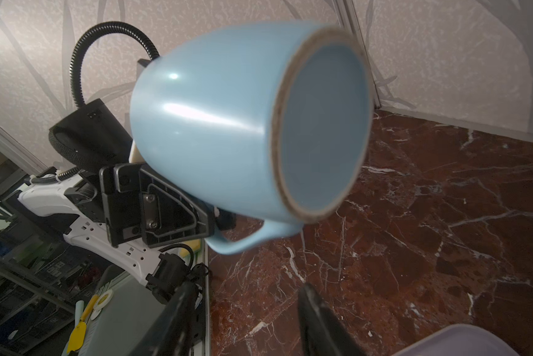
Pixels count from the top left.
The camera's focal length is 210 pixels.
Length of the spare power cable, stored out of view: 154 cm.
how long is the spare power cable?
The spare power cable is 154 cm long.

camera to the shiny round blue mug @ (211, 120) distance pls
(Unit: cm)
6.6 cm.

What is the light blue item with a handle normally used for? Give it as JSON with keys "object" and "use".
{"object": "mug", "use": "holding drinks"}

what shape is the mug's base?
round

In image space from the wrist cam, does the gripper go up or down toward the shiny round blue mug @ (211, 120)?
Up.

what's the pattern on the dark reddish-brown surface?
marble-like, with pale veins

